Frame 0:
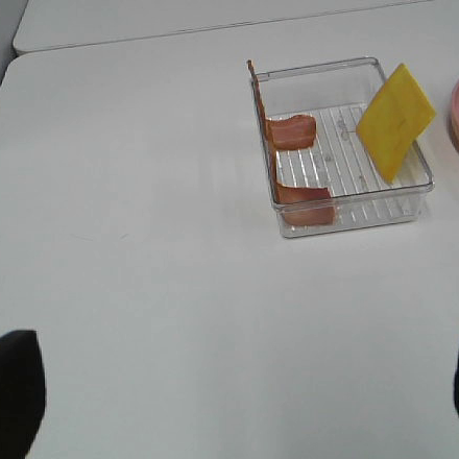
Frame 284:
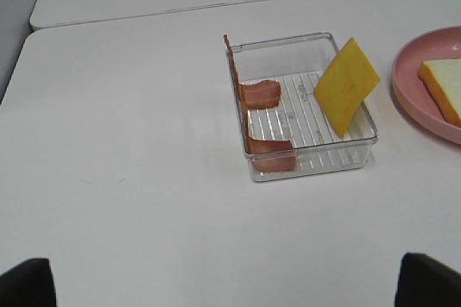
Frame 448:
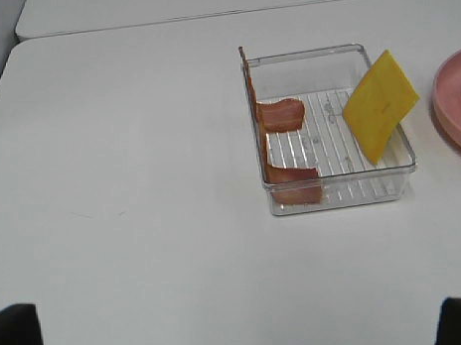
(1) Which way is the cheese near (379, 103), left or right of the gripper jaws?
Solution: Right
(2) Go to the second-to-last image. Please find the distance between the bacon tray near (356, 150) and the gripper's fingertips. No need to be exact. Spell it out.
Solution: Thirty-four centimetres
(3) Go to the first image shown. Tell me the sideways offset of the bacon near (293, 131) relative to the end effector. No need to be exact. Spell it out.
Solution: Five centimetres right
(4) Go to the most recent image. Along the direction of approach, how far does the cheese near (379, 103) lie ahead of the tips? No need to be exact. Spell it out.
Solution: Thirty-seven centimetres
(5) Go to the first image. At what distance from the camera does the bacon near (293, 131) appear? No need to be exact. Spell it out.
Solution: Fifty-four centimetres
